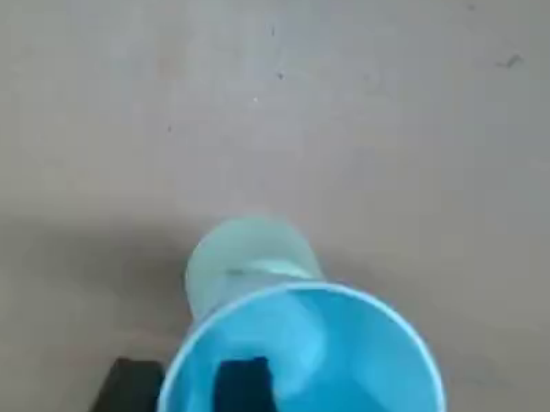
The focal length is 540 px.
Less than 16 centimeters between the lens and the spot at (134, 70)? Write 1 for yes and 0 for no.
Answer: 0
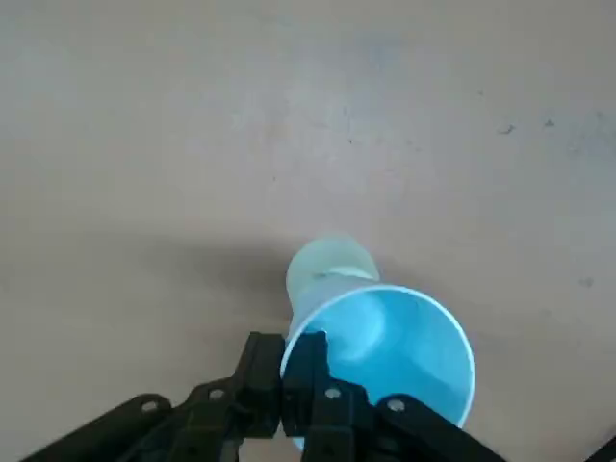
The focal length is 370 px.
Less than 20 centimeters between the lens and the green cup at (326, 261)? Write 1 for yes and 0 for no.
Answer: 0
